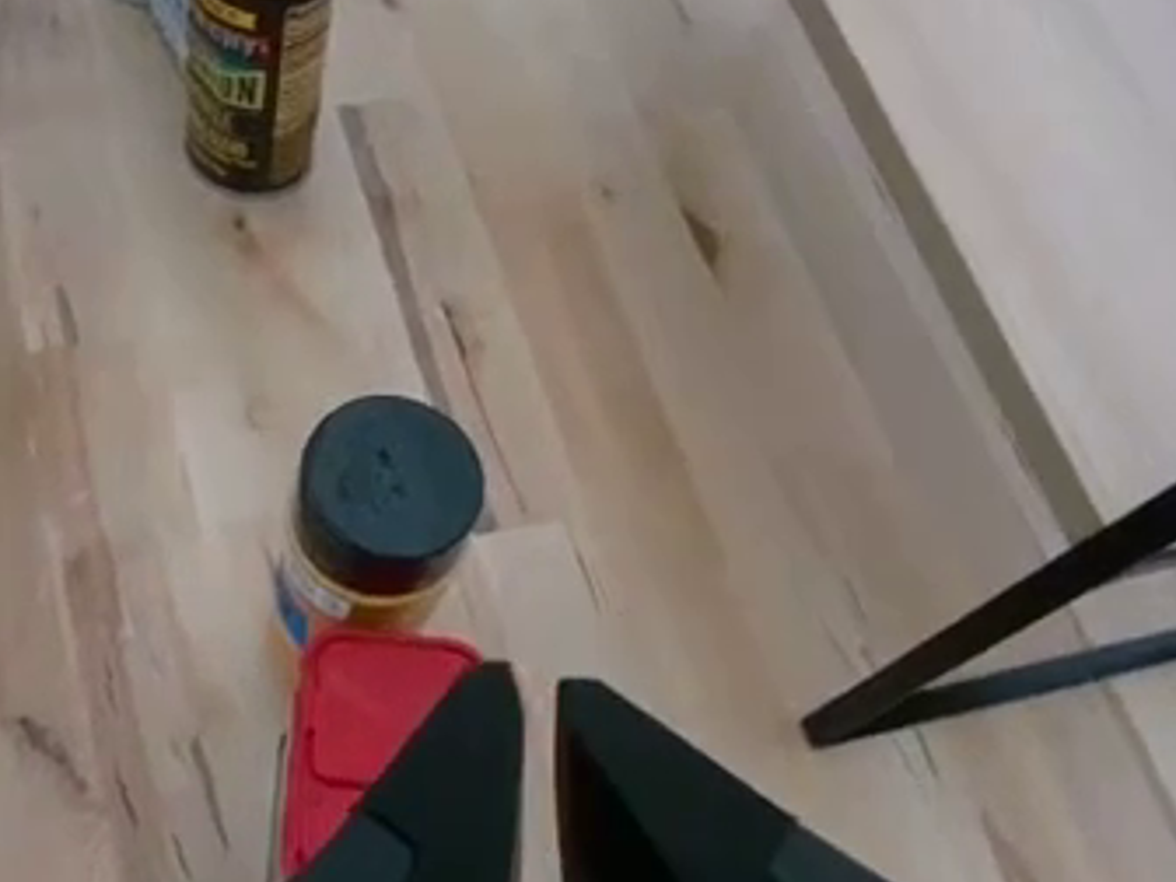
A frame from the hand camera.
the yellow-lidded jar @ (274, 64) or the dark-lidded orange jar @ (393, 484) nearer camera: dark-lidded orange jar
the dark-lidded orange jar @ (393, 484) grasp width (meters): 0.040
est. length of the dark-lidded orange jar @ (393, 484) (meters): 0.059
